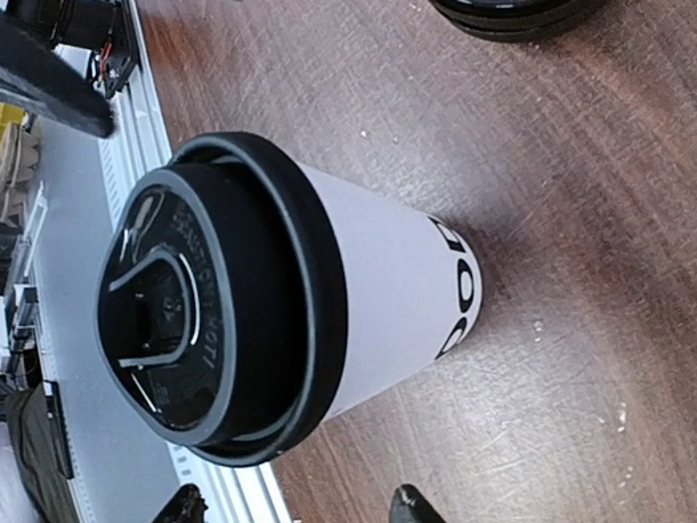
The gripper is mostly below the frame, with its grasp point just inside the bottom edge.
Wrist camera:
Prompt: For alignment with the black lid @ (551, 1), what lateral step should the arm take, in millimetres? Format: JSON Count right as positive.
Response: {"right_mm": 83}

Prompt: How far does the hand need to go straight ahead to be even with the black lid @ (551, 1), in millimetres? Format: JSON
Response: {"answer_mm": 75}

Prompt: Up or down, going by the wrist camera, to point the end effector at the black lid @ (551, 1)? Format: JSON
Response: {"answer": "up"}

